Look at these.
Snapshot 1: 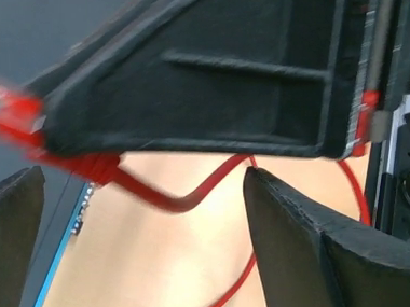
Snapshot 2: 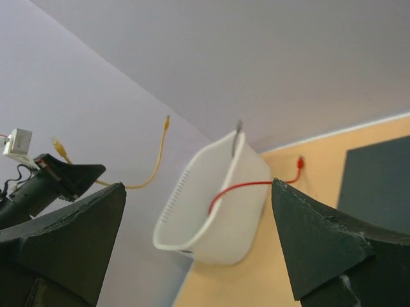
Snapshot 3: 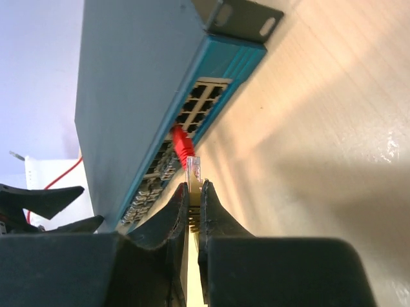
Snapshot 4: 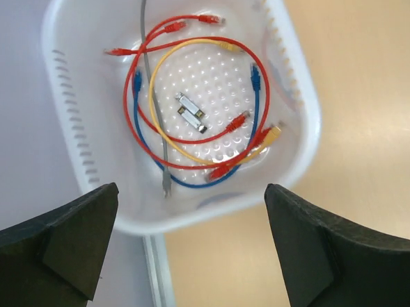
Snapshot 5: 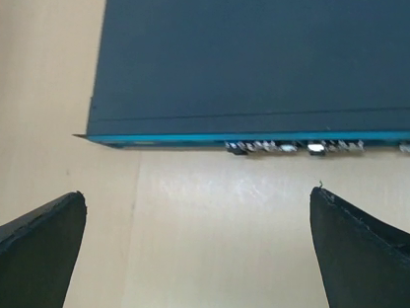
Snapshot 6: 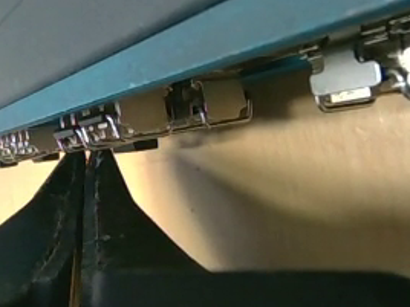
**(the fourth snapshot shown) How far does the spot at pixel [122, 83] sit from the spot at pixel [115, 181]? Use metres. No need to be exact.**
~0.18 m

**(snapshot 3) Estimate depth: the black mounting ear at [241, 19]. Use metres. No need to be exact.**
Its depth is about 0.13 m.

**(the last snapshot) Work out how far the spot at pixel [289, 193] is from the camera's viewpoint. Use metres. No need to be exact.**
The spot at pixel [289, 193] sits about 0.11 m away.

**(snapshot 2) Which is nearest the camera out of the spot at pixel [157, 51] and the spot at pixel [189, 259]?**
It looks like the spot at pixel [157, 51] is nearer.

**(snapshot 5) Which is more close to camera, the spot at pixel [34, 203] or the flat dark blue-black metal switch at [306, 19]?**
The flat dark blue-black metal switch at [306, 19].

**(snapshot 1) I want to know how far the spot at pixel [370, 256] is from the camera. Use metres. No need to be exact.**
It's 0.08 m away.

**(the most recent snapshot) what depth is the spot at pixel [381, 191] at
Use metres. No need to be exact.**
I'd say 0.09 m.

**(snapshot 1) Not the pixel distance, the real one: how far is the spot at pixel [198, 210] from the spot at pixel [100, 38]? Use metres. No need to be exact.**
Roughly 0.39 m in a straight line.

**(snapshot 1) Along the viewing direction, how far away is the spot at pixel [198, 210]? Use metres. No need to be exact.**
The depth is 0.49 m.

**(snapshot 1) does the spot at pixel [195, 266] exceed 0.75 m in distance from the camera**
No

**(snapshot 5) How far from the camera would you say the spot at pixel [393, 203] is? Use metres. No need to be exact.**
Somewhere near 0.30 m.

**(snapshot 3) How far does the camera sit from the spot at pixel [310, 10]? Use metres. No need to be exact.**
0.13 m.

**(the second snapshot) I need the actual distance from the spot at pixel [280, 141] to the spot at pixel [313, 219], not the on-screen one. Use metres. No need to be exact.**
It's about 0.65 m.

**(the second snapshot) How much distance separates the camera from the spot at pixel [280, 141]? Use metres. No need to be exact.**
The camera is 0.72 m from the spot at pixel [280, 141].

